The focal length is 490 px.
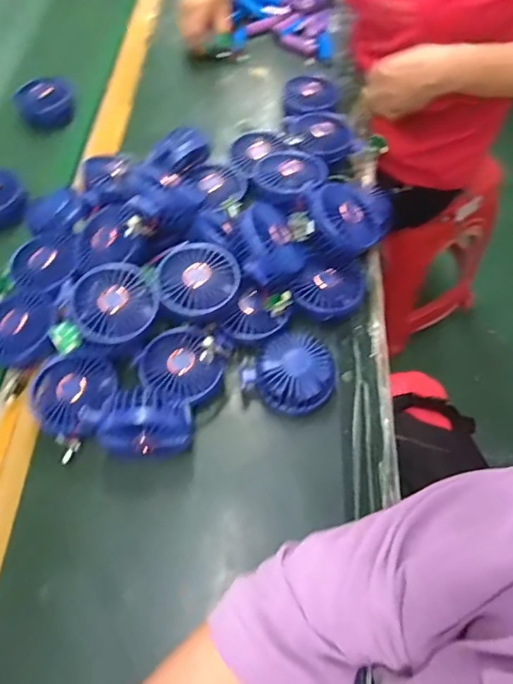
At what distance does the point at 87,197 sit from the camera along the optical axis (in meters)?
0.637

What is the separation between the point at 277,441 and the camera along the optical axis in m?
0.550

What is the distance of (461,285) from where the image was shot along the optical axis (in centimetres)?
137.4

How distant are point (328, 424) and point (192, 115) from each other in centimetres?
62.2

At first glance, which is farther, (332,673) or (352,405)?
(352,405)

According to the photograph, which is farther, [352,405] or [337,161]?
[337,161]

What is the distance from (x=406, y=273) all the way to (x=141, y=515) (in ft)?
2.845

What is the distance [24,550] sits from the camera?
47.4cm

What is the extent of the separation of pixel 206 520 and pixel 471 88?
661mm

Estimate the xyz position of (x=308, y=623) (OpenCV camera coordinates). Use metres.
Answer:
(0.039, 0.208, 0.364)

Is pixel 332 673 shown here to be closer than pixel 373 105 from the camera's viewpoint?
Yes

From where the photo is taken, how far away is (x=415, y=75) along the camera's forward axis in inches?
26.63

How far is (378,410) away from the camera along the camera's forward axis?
544 mm

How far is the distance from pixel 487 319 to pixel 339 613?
138.3 centimetres

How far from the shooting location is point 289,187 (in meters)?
0.594

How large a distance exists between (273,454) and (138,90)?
2.135ft

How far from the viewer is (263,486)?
0.536 m

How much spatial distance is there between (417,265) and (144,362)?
796 millimetres

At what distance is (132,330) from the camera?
0.510 metres

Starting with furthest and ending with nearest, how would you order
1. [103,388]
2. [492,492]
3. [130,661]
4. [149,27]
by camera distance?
[149,27]
[103,388]
[130,661]
[492,492]

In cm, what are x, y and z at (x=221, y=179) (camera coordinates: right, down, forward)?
(-4.7, -21.9, 66.6)

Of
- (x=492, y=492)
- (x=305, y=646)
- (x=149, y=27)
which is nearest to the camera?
(x=492, y=492)

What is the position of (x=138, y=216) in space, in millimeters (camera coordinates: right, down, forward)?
(-128, -137, 535)
